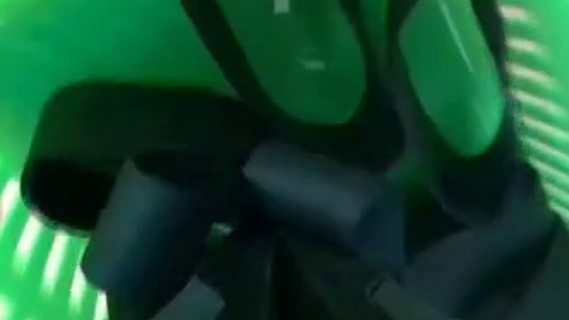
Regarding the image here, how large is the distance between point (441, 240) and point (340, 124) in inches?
1.35

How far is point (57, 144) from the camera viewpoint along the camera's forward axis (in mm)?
96

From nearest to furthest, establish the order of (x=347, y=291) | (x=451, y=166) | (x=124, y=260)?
(x=347, y=291)
(x=124, y=260)
(x=451, y=166)

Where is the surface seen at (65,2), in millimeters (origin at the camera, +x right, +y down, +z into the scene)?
(-39, -28, 95)

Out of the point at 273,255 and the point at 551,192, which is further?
the point at 551,192

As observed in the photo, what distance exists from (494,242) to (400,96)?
0.040 meters

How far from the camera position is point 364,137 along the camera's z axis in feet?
0.375

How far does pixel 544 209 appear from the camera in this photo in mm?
133

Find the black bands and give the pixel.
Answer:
[187,195]

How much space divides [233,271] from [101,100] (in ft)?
0.150

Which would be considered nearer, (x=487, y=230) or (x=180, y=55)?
(x=180, y=55)

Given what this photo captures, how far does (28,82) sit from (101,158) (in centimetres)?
2.1

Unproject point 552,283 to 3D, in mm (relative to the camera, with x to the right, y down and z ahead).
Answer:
(59, 27, 129)

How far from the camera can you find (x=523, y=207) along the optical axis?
0.130 metres

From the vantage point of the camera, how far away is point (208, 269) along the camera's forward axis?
0.249ft

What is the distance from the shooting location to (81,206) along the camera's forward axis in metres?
0.103

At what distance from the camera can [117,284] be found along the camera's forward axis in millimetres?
93

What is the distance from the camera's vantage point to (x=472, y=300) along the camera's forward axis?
12.2cm
